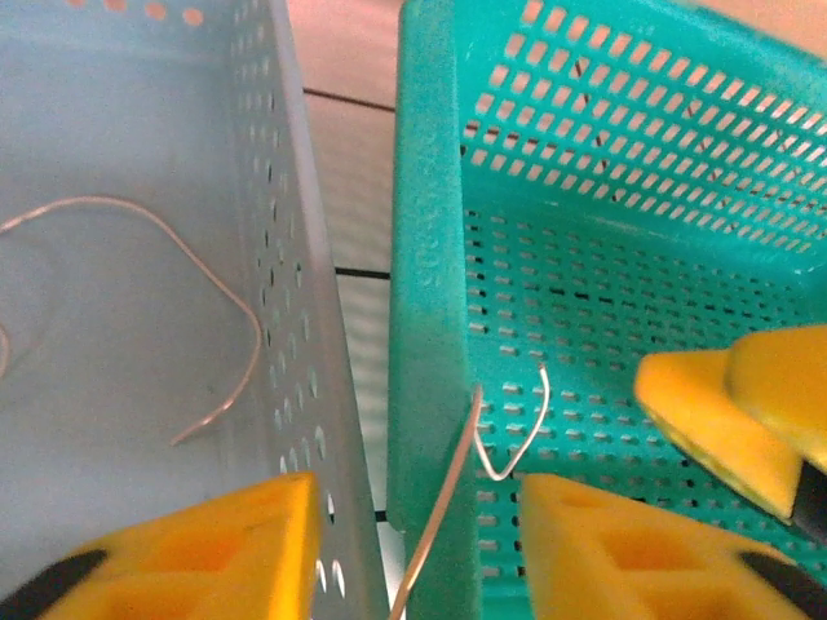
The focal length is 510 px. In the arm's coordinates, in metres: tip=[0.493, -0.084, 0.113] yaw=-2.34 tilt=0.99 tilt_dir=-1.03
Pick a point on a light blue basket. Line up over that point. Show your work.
Light blue basket: pixel (129, 155)
Where the gripper would land: (418, 498)
Gap right in the image ~ -0.088 m
Gap up in the image ~ 0.136 m
Image right, in the arm's axes = (cos(yaw), sin(yaw)) = (cos(-2.34), sin(-2.34)) = (-0.696, -0.718)
Image up, in the arm's axes = (-sin(yaw), cos(yaw)) = (0.718, -0.696)
Move = gap right * image right + gap up * image up = -0.088 * (-0.696, -0.718) + 0.136 * (0.718, -0.696) = (0.159, -0.031) m
New position = tip + move = (0.493, -0.084) + (0.159, -0.031) = (0.652, -0.115) m
Distance to move = sqrt(0.159**2 + (-0.031)**2) = 0.162 m
Lined up to begin with (within 0.02 m)? 0.162 >= 0.02, so no
